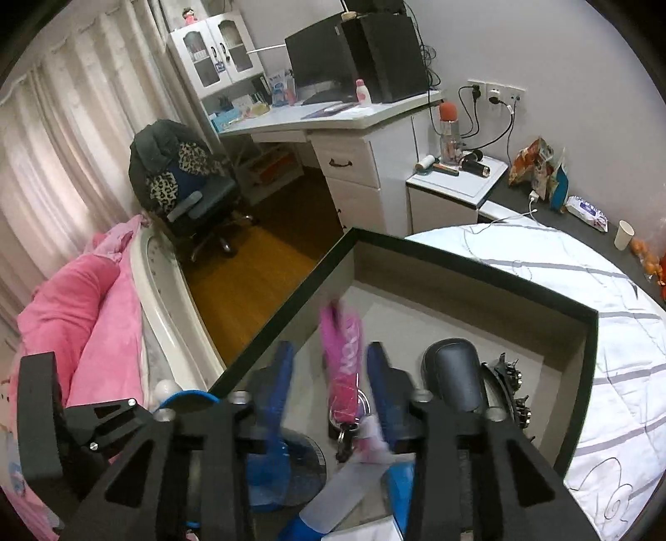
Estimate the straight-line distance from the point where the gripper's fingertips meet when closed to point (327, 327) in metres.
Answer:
0.039

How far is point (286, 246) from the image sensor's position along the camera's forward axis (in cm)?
152.7

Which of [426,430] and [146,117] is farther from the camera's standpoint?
[146,117]

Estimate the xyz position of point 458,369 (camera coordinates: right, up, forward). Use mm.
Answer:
(92, -59, 157)

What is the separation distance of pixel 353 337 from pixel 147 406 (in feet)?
1.734

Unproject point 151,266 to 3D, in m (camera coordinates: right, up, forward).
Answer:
(-0.818, 0.086, 0.984)

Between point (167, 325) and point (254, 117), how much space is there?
1.493 m

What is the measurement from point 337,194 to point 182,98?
1.607 metres

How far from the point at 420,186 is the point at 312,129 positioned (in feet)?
1.492

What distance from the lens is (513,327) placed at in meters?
0.169

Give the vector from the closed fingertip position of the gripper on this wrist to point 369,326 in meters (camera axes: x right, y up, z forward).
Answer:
(0.035, 0.001, 0.094)

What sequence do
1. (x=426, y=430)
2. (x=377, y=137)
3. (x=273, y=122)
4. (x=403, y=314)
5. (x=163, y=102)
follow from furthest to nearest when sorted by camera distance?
(x=163, y=102) → (x=273, y=122) → (x=377, y=137) → (x=403, y=314) → (x=426, y=430)

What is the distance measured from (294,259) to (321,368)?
1.239 metres

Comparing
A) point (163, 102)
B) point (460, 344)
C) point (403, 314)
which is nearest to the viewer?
point (460, 344)

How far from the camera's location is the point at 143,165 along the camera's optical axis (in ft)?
4.146

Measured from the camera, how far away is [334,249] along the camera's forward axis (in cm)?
21.9

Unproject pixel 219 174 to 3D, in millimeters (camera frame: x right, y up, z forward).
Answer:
(-777, 794, 1600)

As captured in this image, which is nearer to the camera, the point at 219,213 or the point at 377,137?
the point at 377,137

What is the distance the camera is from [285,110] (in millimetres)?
1204

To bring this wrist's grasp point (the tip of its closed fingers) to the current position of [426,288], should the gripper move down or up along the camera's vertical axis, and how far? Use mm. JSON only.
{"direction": "up", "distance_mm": 34}

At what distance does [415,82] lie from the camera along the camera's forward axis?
2.325 ft

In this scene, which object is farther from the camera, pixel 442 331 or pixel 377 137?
pixel 377 137

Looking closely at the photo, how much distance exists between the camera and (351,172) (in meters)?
0.856

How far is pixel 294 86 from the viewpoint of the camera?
4.347 feet

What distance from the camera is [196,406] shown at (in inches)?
4.05

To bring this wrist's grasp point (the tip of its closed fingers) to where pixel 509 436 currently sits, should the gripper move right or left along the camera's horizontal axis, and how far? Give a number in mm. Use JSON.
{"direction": "right", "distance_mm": 53}

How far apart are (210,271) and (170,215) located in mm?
473
